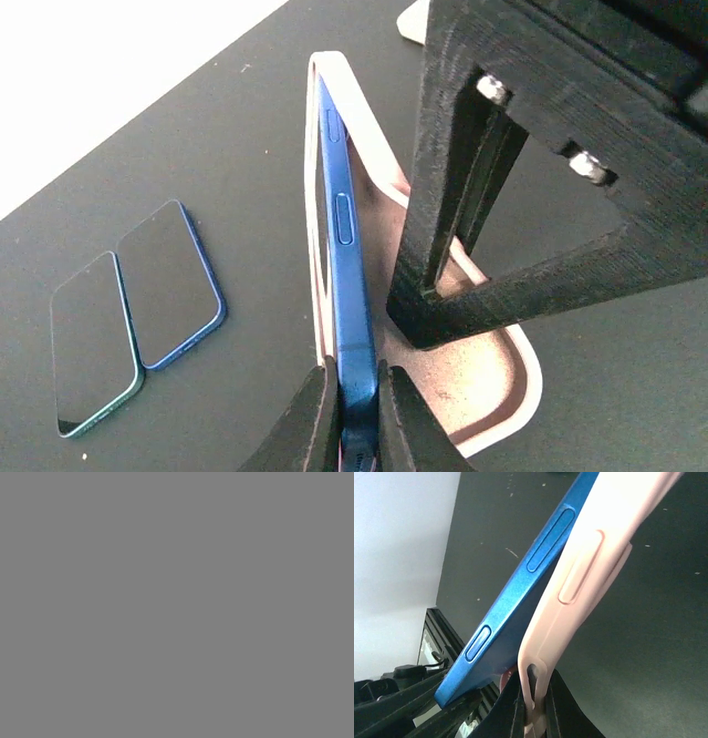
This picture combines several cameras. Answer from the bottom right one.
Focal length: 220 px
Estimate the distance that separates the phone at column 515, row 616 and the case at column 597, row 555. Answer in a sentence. distance from the phone at column 515, row 616 to the case at column 597, row 555 is roughly 3.0cm
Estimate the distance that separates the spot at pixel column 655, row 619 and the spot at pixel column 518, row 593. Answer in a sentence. distance from the spot at pixel column 655, row 619 to the spot at pixel column 518, row 593 is roughly 16.7cm
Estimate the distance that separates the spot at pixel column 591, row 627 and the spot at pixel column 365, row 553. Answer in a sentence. distance from the spot at pixel column 591, row 627 to the spot at pixel column 365, row 553 is roughly 59.9cm
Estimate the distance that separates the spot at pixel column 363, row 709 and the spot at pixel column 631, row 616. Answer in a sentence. distance from the spot at pixel column 363, row 709 to the spot at pixel column 631, row 616 is roughly 20.3cm
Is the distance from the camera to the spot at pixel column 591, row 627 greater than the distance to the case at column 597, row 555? Yep
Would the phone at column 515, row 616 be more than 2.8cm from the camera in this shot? Yep
